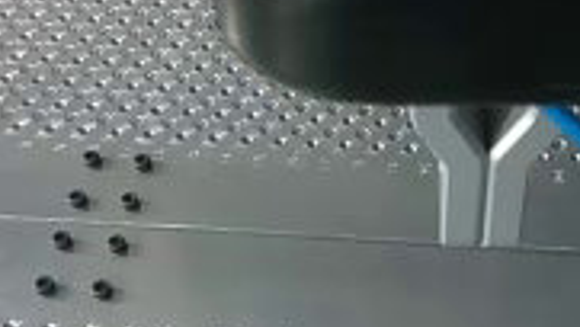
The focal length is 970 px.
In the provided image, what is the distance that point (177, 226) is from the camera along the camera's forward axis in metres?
0.559

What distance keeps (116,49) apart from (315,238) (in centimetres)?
20.7

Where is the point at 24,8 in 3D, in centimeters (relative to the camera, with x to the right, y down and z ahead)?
(-17.9, -10.5, 69.5)

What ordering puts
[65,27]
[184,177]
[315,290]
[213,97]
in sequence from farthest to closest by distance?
[65,27] > [213,97] > [184,177] > [315,290]

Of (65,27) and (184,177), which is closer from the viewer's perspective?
(184,177)

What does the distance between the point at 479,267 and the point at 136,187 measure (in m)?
0.204

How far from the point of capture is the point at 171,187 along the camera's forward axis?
0.578 meters

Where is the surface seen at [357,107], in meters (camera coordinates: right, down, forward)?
(0.042, -0.035, 0.609)

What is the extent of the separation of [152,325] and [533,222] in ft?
0.709

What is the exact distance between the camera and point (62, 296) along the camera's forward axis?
1.753 feet

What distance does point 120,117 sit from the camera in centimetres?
61.9

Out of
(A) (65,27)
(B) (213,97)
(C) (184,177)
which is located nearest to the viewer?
(C) (184,177)

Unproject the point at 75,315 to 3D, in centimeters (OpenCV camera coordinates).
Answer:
(-11.1, 8.0, 52.5)

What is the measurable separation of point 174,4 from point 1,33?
0.373ft

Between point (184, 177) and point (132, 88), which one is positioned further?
point (132, 88)

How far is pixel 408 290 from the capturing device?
1.699ft

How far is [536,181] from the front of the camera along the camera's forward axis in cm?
56.1

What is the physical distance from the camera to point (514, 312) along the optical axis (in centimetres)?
50.3

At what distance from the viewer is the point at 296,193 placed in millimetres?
568

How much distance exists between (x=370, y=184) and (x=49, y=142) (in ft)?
0.642

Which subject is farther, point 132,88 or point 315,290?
point 132,88

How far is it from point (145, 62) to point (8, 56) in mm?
89

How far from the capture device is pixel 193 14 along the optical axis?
0.679m
